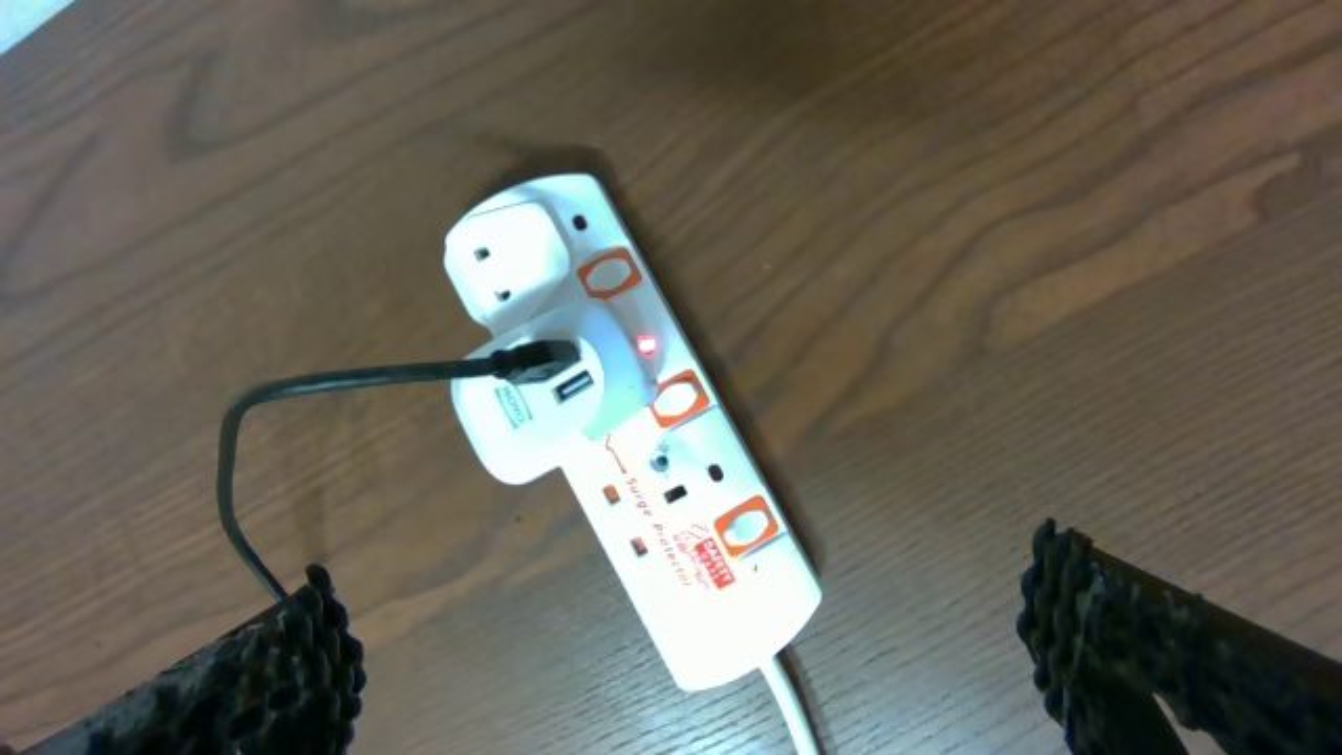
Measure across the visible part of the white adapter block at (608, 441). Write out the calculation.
Actual size ≈ 20.9 cm
Opposite edges: (476, 205), (739, 676)
Size in the image = √((739 − 476)² + (676 − 205)²) = 539 px
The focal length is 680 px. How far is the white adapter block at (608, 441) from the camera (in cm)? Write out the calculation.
Distance from the camera = focal length × actual size / size in the image = 680 × 20.9 / 539 = 26.4 cm
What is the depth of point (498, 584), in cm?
29.7
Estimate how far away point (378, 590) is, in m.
0.31
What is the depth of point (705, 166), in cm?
28.2
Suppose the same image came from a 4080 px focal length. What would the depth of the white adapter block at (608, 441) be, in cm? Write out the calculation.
Distance from the camera = focal length × actual size / size in the image = 4080 × 20.9 / 539 = 158.2 cm
